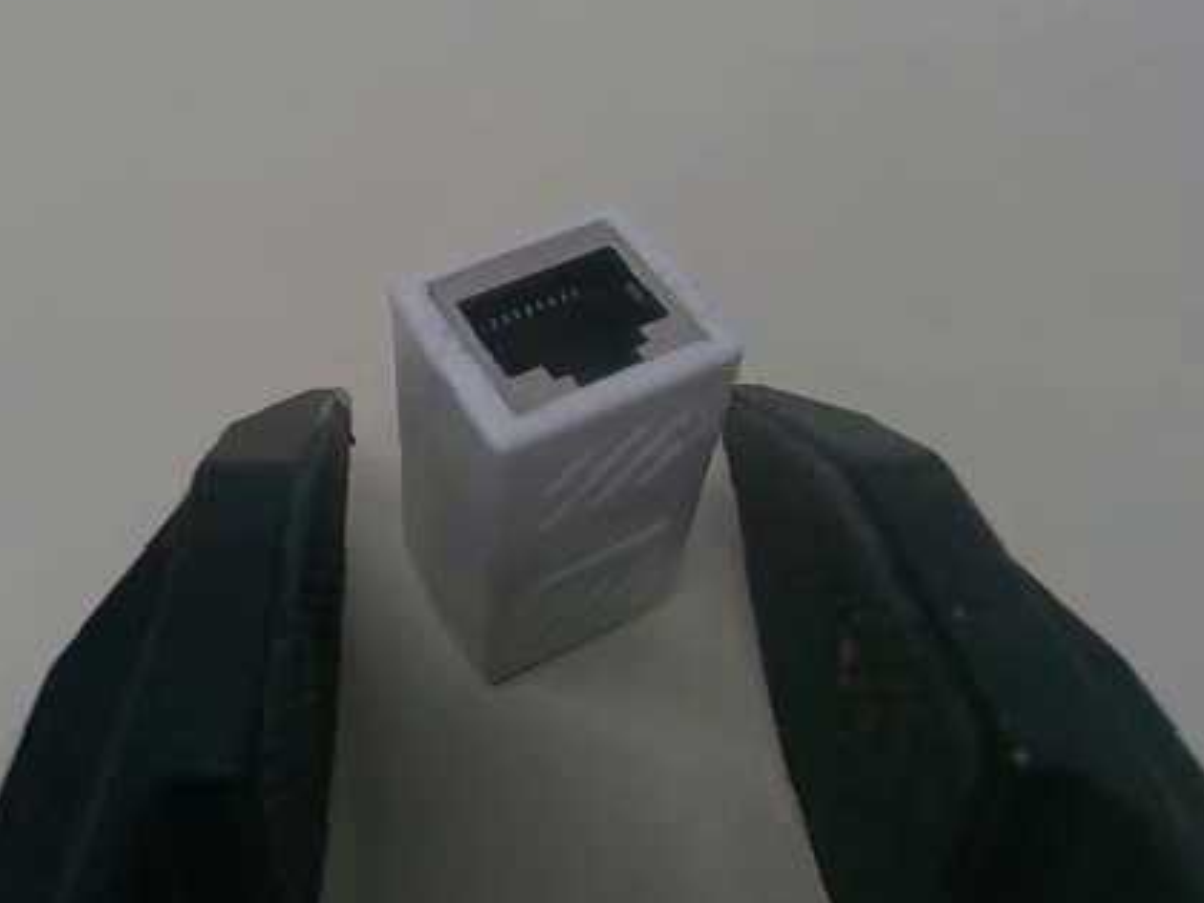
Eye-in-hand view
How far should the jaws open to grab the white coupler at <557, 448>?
3.0 cm
